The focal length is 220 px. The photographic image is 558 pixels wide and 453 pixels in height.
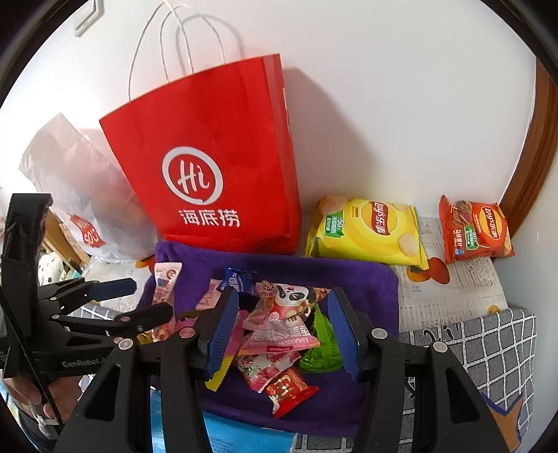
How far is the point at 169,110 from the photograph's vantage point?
165 mm

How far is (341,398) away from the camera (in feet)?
0.576

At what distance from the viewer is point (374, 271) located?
255mm

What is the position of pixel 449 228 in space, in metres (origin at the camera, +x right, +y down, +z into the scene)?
(0.282, -0.015, 0.287)

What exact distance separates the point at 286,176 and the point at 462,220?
0.309m

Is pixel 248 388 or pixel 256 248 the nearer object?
pixel 248 388

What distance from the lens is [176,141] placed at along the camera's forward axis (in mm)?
193

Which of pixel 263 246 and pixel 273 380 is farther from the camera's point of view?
pixel 263 246

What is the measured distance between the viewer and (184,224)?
0.976ft

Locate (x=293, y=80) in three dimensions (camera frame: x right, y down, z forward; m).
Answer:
(0.013, -0.200, 0.222)

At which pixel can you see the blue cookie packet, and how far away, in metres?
(239, 281), 0.265 metres

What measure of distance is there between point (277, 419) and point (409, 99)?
412mm

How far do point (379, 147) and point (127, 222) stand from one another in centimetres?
42.2

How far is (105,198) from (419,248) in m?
0.495

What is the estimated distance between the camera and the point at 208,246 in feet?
1.039

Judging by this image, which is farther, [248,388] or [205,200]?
[205,200]

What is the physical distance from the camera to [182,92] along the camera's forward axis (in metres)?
0.150

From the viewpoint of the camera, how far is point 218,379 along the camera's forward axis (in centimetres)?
17.7

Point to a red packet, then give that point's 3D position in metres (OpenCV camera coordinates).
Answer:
(291, 387), at (0.008, 0.150, 0.177)

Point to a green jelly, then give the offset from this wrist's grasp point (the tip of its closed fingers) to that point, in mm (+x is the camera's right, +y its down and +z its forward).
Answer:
(321, 348), offset (35, 70, 54)

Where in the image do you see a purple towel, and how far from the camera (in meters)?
(366,279), 0.255 meters

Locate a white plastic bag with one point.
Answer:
[80,174]

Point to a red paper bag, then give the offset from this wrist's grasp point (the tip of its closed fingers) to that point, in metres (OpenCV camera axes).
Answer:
[216,157], offset (-0.070, -0.119, 0.076)
